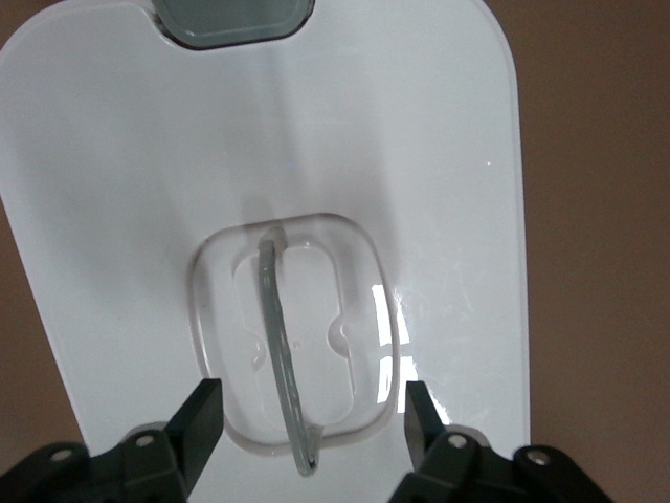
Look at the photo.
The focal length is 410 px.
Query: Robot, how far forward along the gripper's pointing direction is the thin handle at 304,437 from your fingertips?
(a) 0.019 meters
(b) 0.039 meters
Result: b
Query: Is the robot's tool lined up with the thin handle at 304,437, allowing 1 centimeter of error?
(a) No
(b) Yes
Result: a
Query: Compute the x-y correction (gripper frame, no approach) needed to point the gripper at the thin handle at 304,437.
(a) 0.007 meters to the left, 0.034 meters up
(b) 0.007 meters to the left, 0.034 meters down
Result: b
